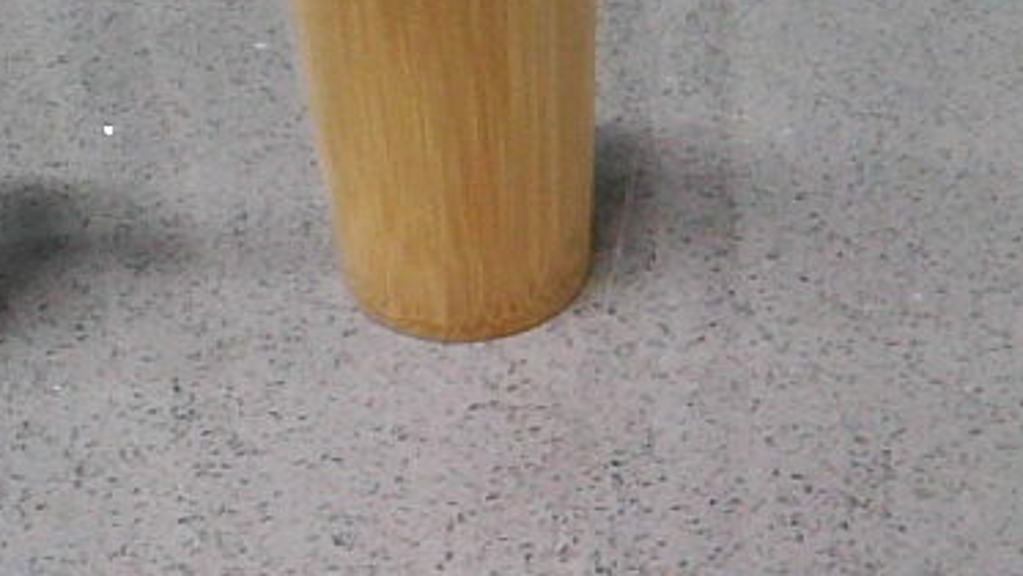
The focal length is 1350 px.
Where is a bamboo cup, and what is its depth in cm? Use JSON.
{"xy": [478, 253], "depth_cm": 37.4}
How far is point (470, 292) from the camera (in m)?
0.382
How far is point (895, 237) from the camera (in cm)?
42.7
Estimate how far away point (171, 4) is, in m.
0.547
